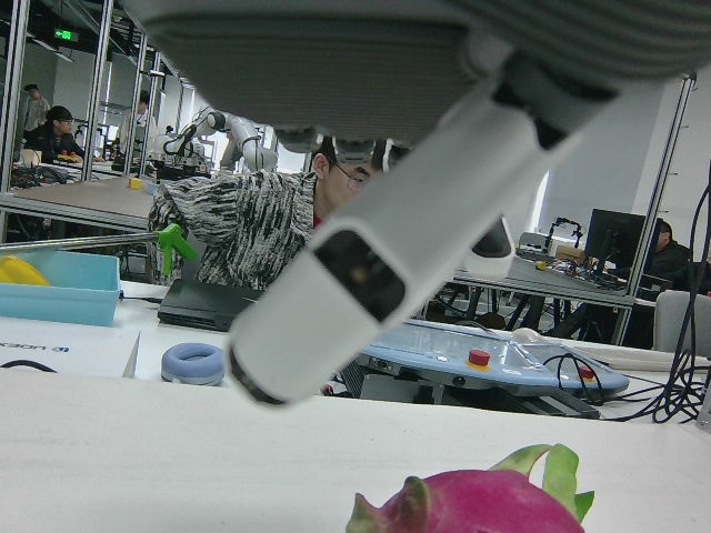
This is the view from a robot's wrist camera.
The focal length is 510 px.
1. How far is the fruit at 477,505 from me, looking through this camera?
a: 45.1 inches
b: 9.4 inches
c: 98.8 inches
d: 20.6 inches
b
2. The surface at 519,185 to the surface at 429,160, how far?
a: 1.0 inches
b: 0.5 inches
b
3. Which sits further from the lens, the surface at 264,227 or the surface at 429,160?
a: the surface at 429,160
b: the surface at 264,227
b
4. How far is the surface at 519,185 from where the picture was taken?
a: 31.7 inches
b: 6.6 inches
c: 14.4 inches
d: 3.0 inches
d
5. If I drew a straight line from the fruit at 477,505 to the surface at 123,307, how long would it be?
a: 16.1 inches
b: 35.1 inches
b
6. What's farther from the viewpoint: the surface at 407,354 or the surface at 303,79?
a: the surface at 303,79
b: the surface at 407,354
b
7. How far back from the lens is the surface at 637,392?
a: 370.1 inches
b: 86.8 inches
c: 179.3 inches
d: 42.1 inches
d
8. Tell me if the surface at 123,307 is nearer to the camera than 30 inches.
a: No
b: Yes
a
